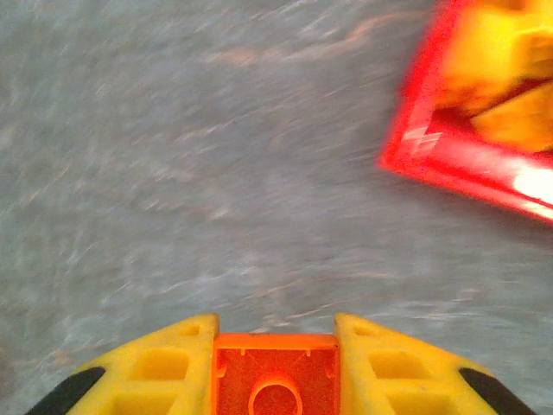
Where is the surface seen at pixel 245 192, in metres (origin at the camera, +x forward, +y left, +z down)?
(0.199, 0.020, -0.007)

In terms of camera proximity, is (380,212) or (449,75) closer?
(449,75)

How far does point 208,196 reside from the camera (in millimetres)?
200

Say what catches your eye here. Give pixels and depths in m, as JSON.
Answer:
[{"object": "small orange plastic brick", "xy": [275, 384], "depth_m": 0.081}]

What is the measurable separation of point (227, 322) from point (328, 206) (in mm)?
86

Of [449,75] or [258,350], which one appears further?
[449,75]

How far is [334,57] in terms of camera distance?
209 mm

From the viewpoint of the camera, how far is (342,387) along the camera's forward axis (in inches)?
2.97

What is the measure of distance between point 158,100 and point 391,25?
0.154 metres

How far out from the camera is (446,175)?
15.7 centimetres

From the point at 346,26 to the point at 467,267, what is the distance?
6.35 inches

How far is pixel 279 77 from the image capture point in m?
0.210

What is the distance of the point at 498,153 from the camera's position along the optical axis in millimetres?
145

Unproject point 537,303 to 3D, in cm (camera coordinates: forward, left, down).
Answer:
(17.4, -13.4, 5.1)

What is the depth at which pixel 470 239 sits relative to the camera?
183 mm

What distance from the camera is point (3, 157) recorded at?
0.713 ft

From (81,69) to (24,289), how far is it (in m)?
0.144
